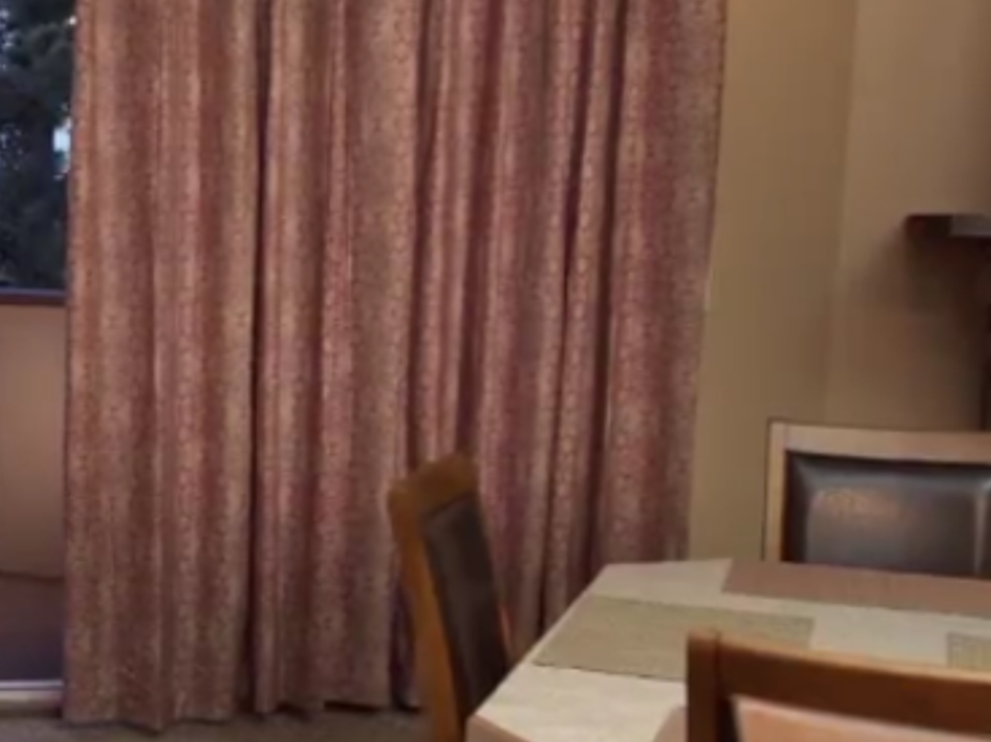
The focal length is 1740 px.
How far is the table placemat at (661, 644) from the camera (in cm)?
237.5
